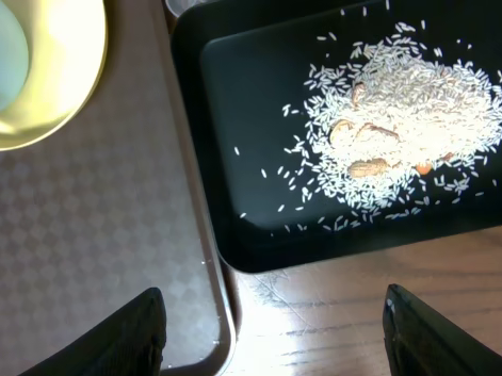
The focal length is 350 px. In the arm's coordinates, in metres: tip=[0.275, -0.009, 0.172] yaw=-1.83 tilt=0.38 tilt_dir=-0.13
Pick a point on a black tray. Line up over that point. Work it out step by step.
Black tray: pixel (245, 47)
Where the gripper would land: (279, 221)
Gap right in the image ≈ -0.028 m
Gap up in the image ≈ 0.135 m
Image right, in the arm's axes = (cos(yaw), sin(yaw)) = (cos(-1.83), sin(-1.83)) = (-0.256, -0.967)
Image up, in the arm's axes = (-sin(yaw), cos(yaw)) = (0.967, -0.256)
Move = gap right × image right + gap up × image up = -0.028 × (-0.256, -0.967) + 0.135 × (0.967, -0.256) = (0.138, -0.007) m
Goal = tip + move = (0.275, -0.009) + (0.138, -0.007) = (0.413, -0.016) m
Length of the move = √(0.138² + (-0.007)²) = 0.138 m
Lined up to begin with (within 0.02 m)? 0.138 ≥ 0.02, so no
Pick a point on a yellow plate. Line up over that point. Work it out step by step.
Yellow plate: pixel (63, 25)
Where the gripper would land: (279, 221)
Gap right in the image ≈ -0.171 m
Gap up in the image ≈ 0.153 m
Image right, in the arm's axes = (cos(yaw), sin(yaw)) = (cos(-1.83), sin(-1.83)) = (-0.256, -0.967)
Image up, in the arm's axes = (-sin(yaw), cos(yaw)) = (0.967, -0.256)
Move = gap right × image right + gap up × image up = -0.171 × (-0.256, -0.967) + 0.153 × (0.967, -0.256) = (0.192, 0.126) m
Goal = tip + move = (0.275, -0.009) + (0.192, 0.126) = (0.467, 0.117) m
Length of the move = √(0.192² + 0.126²) = 0.230 m
Lined up to begin with (within 0.02 m)? 0.230 ≥ 0.02, so no
